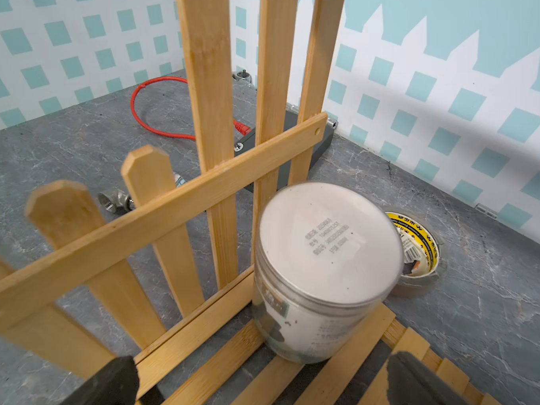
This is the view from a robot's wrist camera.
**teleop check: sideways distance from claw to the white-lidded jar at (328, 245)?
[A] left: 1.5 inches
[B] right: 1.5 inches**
B

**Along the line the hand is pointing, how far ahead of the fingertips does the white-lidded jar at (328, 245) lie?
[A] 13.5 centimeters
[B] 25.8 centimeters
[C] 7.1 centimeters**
C

